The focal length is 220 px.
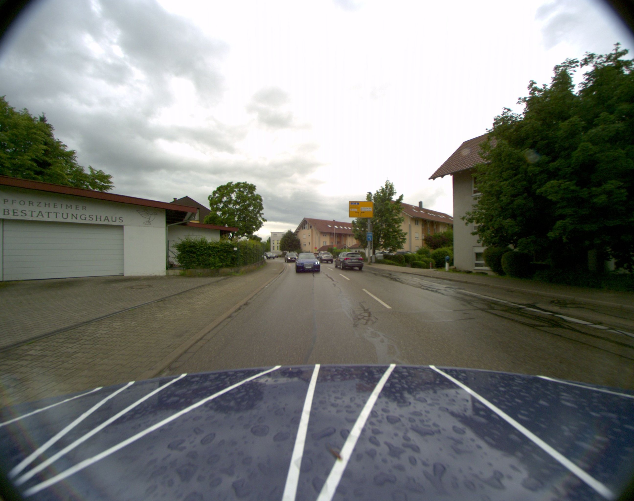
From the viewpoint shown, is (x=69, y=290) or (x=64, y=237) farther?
(x=64, y=237)

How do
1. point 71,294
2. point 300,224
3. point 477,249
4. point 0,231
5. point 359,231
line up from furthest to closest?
point 300,224
point 359,231
point 477,249
point 0,231
point 71,294

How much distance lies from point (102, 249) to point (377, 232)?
2669cm

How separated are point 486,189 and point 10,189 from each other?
20.7m

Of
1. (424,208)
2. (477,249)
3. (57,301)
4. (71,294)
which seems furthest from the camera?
(424,208)

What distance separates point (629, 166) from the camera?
634cm

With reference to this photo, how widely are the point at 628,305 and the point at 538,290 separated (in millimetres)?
2399

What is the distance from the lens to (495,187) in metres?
9.49

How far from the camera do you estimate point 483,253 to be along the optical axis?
16329mm

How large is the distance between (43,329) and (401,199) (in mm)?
29546

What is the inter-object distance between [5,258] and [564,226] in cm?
2052

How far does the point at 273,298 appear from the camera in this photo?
318 inches

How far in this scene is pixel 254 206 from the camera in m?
27.6

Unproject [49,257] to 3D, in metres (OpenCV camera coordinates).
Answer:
(-11.59, 0.19, 9.60)

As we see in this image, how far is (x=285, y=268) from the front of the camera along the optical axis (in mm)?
21485

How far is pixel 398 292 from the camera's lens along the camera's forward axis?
28.9 ft

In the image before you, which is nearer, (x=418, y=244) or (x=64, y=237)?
(x=64, y=237)

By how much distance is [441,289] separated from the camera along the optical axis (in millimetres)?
9636

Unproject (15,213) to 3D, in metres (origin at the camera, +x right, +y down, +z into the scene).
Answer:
(-12.04, -1.57, 8.84)

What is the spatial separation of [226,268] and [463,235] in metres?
17.5

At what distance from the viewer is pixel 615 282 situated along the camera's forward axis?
26.9 feet

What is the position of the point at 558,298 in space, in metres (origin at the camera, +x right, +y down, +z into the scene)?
(8.26, 1.55, 7.67)
